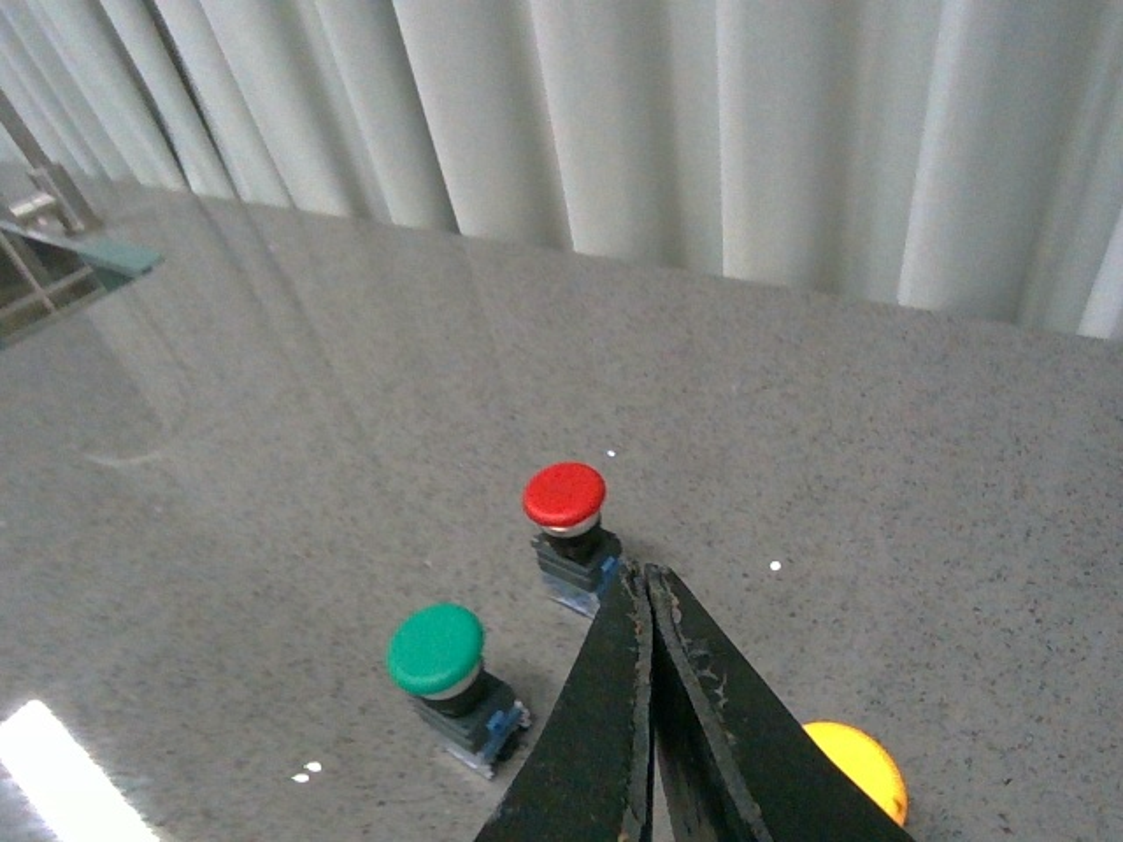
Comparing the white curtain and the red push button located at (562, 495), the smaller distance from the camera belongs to the red push button.
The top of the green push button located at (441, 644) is 0.08 m above the table.
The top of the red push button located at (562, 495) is 0.08 m above the table.
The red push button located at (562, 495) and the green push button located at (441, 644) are 0.09 m apart.
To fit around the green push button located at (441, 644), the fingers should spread 0.04 m.
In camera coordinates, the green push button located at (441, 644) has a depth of 0.26 m.
